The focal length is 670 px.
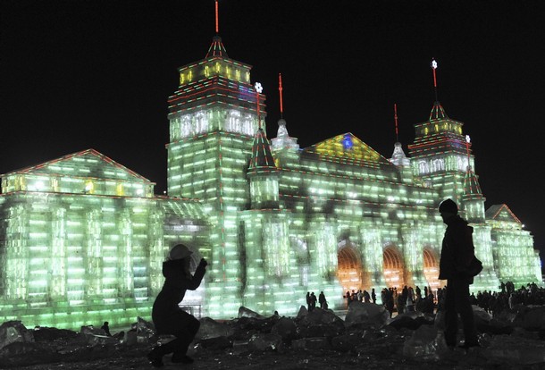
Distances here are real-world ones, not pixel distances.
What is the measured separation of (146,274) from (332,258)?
50.8 feet

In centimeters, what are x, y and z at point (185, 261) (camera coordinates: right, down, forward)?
(-124, 109, 953)

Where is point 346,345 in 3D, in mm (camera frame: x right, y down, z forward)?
(1233, 2684, 11227)

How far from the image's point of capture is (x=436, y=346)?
31.2 feet

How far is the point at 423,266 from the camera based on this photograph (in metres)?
60.7

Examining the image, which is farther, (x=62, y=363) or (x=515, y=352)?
(x=62, y=363)

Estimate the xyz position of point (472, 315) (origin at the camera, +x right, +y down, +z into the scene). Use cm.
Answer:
(292, 190, 980)

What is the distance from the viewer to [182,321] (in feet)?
30.5

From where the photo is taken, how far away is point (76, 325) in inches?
1400

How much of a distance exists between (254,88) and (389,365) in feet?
133

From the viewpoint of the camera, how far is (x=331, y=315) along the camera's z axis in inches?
584

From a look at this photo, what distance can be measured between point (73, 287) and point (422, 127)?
42493 mm

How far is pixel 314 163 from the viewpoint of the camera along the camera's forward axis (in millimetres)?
53281

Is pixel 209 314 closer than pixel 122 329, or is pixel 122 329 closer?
pixel 122 329

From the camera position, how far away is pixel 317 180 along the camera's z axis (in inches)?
2069

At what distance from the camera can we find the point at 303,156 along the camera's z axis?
52500 millimetres

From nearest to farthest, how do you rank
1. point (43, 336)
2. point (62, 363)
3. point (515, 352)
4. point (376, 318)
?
point (515, 352) → point (62, 363) → point (376, 318) → point (43, 336)

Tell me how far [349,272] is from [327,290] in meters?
5.83

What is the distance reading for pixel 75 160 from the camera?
126 feet

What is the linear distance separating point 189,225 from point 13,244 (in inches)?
467

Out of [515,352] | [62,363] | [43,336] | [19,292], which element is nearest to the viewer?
[515,352]

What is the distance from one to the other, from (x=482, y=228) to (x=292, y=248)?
23.3 m

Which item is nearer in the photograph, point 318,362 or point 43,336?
point 318,362
